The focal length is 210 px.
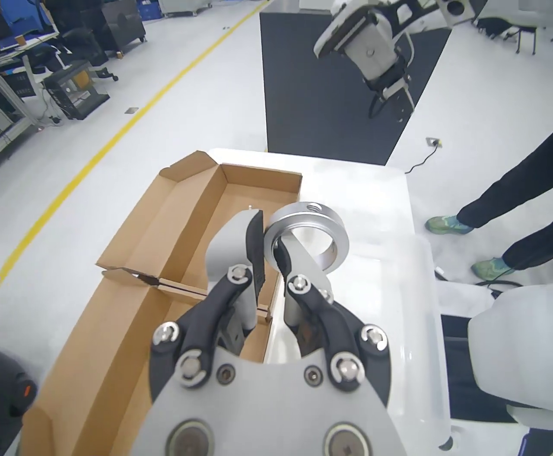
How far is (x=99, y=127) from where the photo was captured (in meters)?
2.042

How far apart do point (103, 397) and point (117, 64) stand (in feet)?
14.568

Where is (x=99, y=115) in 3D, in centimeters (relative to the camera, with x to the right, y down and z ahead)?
(-188.4, -126.8, 216.3)

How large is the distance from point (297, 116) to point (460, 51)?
415.0cm

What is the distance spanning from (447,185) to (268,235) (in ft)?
6.176

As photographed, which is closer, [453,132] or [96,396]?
[96,396]

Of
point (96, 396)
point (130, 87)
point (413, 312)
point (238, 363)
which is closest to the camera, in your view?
point (238, 363)

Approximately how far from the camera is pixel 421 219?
4.301 ft

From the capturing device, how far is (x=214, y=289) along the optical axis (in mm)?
84

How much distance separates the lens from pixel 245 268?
0.088 m

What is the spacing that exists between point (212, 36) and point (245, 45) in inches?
34.51

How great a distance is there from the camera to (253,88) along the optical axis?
7.582 ft

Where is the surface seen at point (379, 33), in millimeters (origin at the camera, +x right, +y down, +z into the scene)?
(121, -216, 209)

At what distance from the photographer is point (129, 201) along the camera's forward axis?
1494 millimetres

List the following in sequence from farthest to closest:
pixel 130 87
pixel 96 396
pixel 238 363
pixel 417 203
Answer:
pixel 130 87 → pixel 417 203 → pixel 96 396 → pixel 238 363

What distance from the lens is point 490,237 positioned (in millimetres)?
1220

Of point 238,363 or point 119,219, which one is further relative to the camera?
point 119,219

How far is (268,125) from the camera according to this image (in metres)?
1.223

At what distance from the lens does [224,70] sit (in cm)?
260.1

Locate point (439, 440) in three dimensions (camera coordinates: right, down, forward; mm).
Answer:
(231, 286, 242)

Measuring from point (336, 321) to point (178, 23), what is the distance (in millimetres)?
6257

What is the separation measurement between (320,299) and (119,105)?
3.149 m
